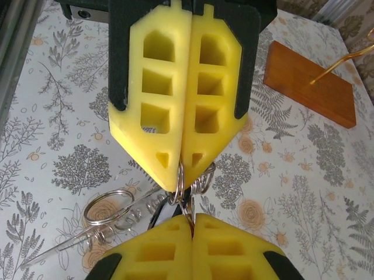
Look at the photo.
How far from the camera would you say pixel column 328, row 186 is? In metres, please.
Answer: Depth: 0.384 m.
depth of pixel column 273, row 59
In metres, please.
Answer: The camera is 0.454 m from pixel column 273, row 59.
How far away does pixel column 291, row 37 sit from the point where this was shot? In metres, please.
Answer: About 0.545 m.
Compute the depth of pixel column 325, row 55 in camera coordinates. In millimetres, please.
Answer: Looks like 565 mm.
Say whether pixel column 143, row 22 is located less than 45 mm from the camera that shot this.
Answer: no
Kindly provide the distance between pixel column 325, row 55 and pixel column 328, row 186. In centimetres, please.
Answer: ~35.9 cm
